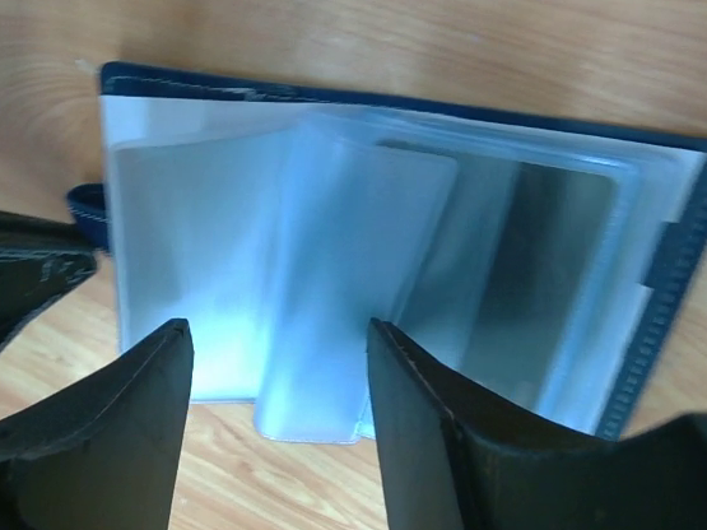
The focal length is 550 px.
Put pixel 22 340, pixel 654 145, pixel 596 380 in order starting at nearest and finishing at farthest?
pixel 654 145 < pixel 596 380 < pixel 22 340

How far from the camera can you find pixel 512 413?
8.5cm

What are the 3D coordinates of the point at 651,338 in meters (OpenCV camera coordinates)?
(0.074, 0.019, 0.148)

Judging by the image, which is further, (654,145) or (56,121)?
(56,121)

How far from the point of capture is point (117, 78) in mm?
151

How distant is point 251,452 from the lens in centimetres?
20.2

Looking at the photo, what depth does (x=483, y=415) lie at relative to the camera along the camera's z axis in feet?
0.273

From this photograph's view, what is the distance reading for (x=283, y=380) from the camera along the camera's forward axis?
16.3 centimetres

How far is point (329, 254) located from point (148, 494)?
7.4 centimetres

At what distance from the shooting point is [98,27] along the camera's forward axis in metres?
0.152

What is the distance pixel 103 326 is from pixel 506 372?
142 millimetres

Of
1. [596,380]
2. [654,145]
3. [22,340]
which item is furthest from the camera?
[22,340]

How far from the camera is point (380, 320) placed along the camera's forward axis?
144 millimetres

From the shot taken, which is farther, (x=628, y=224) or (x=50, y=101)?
(x=50, y=101)

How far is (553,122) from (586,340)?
0.187 feet

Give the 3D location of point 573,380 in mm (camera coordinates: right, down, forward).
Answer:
(59, 31, 156)

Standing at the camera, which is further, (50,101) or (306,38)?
(50,101)

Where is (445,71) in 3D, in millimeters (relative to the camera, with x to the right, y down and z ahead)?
(22, -47, 137)

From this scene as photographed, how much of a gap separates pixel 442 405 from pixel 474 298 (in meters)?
0.069

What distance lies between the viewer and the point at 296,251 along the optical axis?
0.148 meters

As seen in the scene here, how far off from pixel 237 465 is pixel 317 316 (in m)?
0.089

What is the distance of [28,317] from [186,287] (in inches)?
2.18

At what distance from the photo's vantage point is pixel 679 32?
125mm
